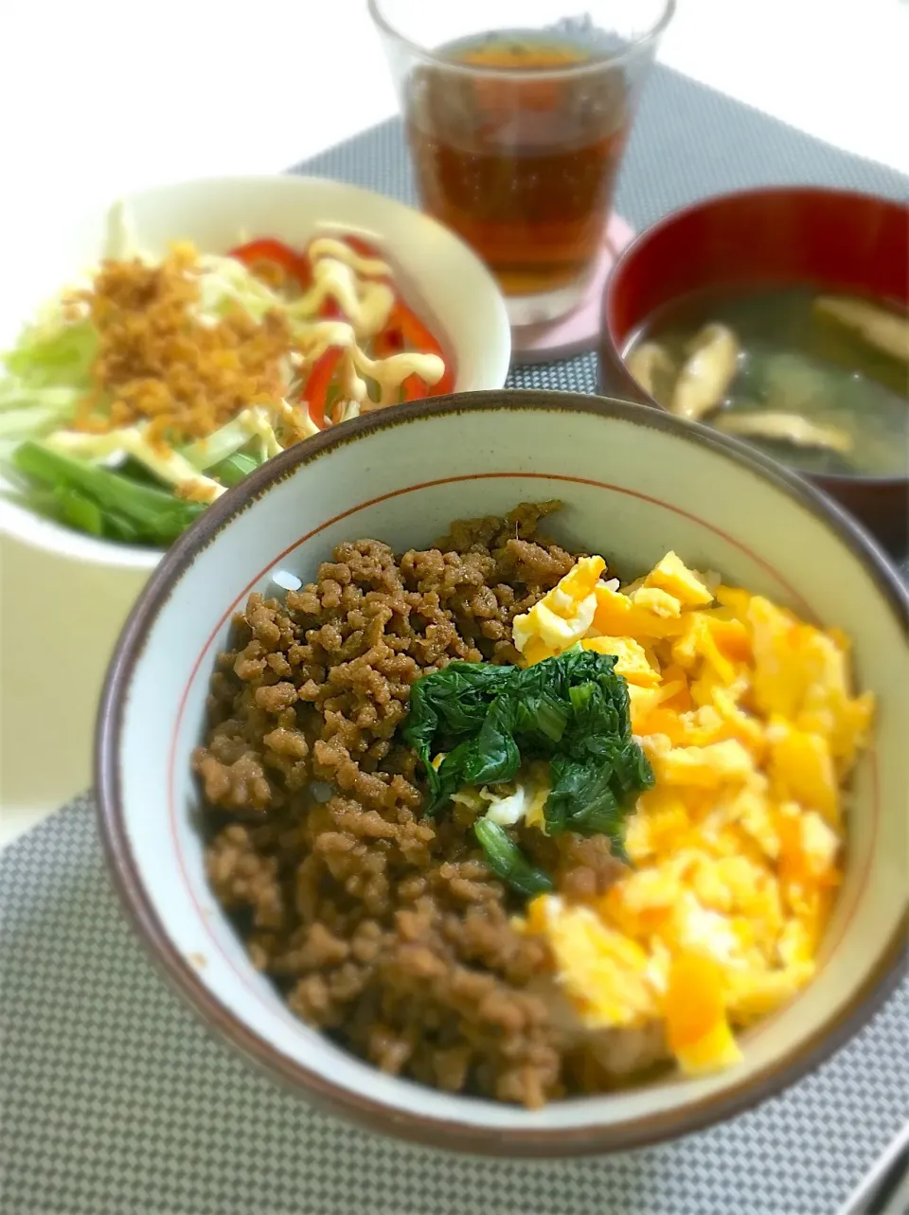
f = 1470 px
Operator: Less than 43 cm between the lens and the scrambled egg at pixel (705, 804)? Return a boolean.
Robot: true
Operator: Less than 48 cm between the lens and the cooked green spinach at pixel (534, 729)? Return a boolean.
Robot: true
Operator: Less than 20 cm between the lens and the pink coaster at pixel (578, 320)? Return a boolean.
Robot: false
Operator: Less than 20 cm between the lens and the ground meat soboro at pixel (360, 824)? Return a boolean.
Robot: false
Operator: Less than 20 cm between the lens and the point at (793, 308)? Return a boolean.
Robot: false
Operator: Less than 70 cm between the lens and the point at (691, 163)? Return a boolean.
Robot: true
